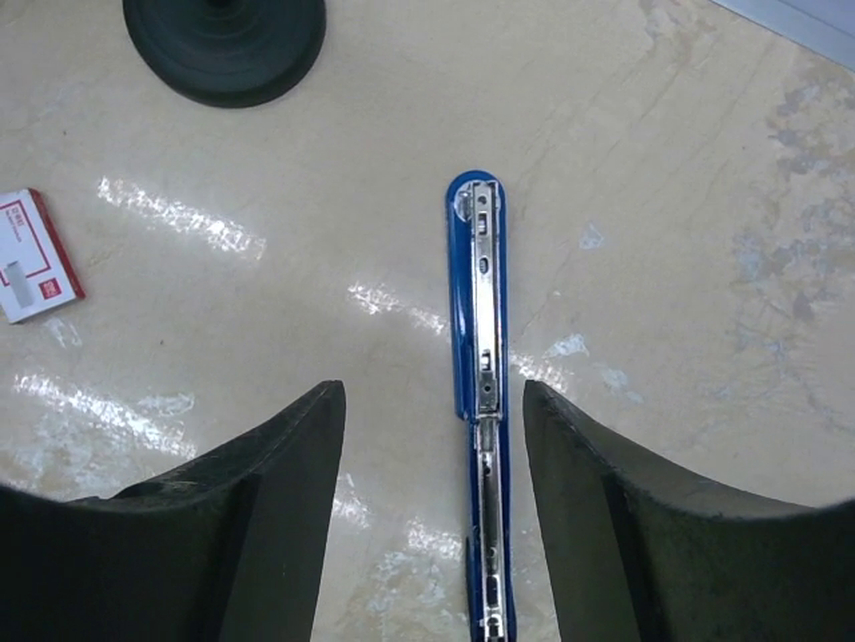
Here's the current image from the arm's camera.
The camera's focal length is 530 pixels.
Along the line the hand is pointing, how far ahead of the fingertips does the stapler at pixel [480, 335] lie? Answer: About 11 cm.
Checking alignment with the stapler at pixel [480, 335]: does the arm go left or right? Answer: Right, judging by the image.
